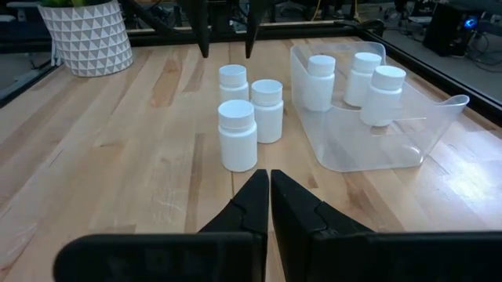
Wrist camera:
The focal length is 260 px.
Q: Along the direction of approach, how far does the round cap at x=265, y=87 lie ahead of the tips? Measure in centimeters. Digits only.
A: 19.8
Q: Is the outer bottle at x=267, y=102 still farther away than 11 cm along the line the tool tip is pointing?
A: Yes
